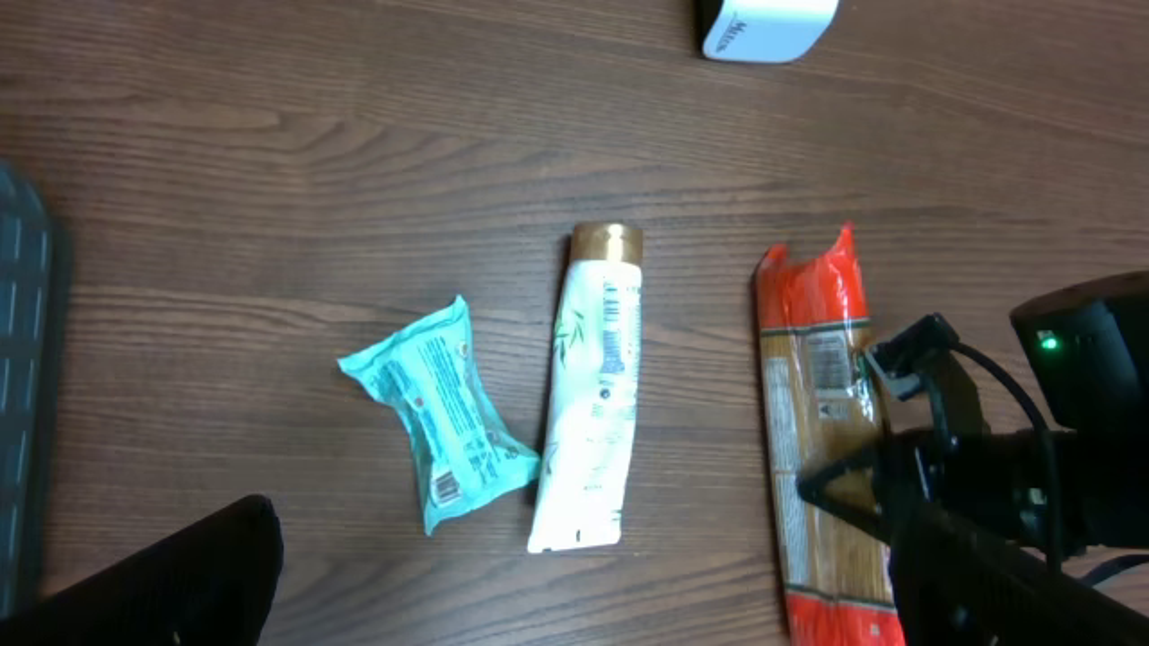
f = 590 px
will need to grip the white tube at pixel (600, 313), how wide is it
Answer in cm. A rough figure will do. 5 cm
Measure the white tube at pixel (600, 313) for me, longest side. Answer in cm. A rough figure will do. 21 cm
